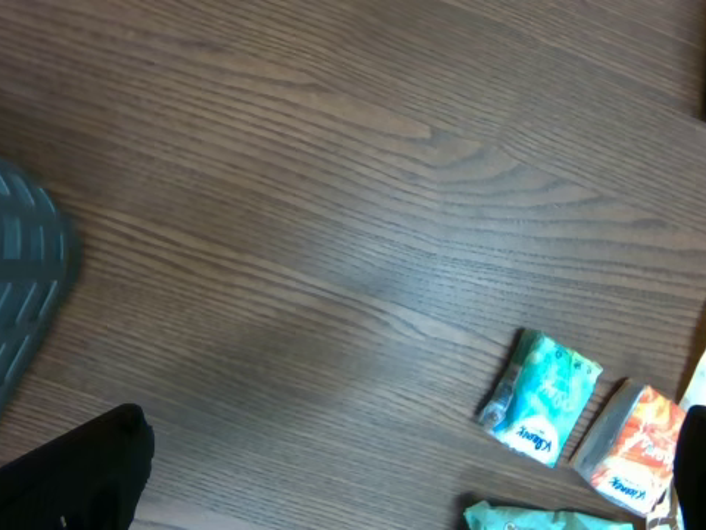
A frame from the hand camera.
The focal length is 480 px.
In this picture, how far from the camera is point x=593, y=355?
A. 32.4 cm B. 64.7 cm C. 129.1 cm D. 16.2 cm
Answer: A.
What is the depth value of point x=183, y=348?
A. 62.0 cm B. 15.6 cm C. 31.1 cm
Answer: C.
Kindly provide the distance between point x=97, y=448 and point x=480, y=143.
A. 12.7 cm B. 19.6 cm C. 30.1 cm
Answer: C.
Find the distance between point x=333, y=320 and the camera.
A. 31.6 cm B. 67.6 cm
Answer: A.
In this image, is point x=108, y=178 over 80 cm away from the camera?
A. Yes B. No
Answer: B.
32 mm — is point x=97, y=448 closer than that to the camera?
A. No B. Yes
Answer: A.
